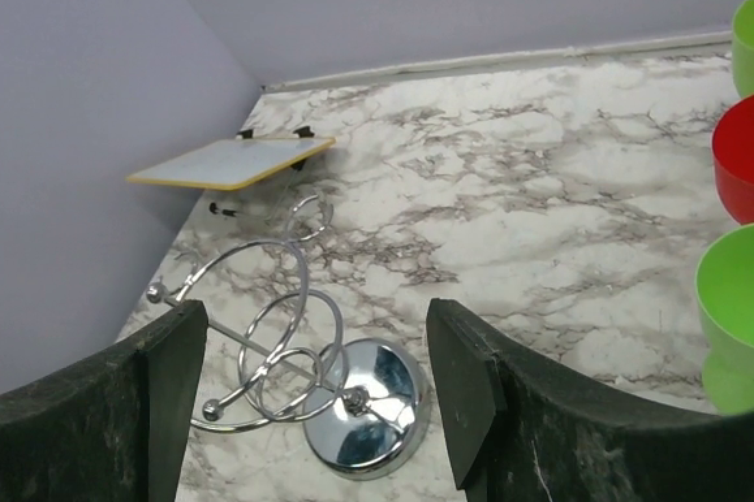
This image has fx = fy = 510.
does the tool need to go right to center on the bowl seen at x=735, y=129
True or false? true
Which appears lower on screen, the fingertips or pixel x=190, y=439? pixel x=190, y=439
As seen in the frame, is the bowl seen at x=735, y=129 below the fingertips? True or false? false
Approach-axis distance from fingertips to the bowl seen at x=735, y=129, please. around 19.4 centimetres
